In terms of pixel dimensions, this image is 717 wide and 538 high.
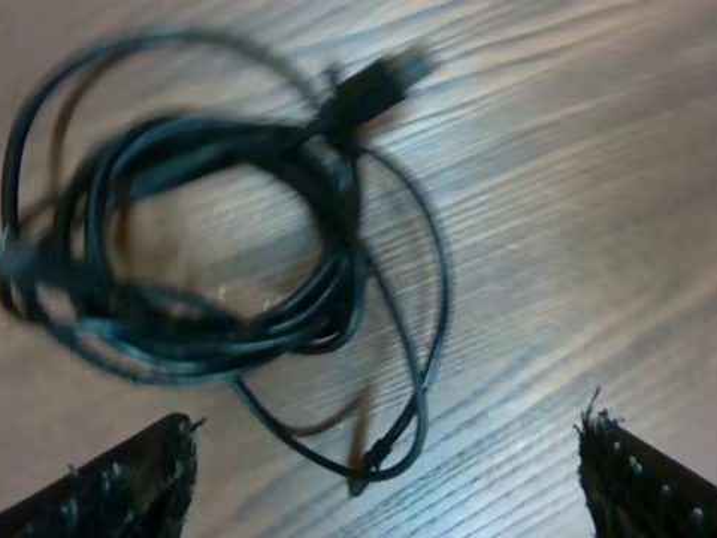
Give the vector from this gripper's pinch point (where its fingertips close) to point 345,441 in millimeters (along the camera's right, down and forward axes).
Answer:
(-12, 45, 128)

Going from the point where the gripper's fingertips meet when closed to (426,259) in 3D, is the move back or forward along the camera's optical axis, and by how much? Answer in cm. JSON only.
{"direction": "forward", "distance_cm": 11.8}

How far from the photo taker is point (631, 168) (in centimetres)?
20.9

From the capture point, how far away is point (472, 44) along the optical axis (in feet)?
0.666

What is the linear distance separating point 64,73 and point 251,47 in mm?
76

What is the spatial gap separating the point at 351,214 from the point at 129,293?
91 mm

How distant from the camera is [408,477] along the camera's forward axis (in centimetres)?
22.5

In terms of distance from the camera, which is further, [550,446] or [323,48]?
[550,446]

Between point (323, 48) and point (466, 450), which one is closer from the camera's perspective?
point (323, 48)

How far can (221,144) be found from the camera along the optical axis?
0.201 metres

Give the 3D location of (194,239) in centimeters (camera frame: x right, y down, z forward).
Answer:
(-6.9, -1.2, 21.2)

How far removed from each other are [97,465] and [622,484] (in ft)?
0.266

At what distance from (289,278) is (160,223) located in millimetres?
58

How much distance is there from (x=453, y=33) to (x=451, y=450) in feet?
0.609

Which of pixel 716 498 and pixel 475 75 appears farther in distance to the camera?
pixel 475 75

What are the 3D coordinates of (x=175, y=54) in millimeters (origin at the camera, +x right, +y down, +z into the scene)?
(-74, -88, 203)

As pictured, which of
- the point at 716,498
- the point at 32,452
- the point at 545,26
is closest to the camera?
the point at 716,498

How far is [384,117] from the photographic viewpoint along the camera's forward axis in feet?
0.677

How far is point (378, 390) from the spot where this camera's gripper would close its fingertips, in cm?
12.7

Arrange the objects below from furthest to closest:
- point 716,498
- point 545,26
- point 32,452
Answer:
point 32,452, point 545,26, point 716,498

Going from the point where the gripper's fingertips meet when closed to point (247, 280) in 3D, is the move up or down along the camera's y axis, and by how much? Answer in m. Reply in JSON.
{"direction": "up", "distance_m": 0.029}

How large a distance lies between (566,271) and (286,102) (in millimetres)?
144

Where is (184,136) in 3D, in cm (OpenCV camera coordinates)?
(-6.9, -5.3, 19.9)

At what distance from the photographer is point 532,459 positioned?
0.736ft

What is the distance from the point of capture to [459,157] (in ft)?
0.683

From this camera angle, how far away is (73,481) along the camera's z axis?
6.8cm

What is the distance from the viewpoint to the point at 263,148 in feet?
0.662
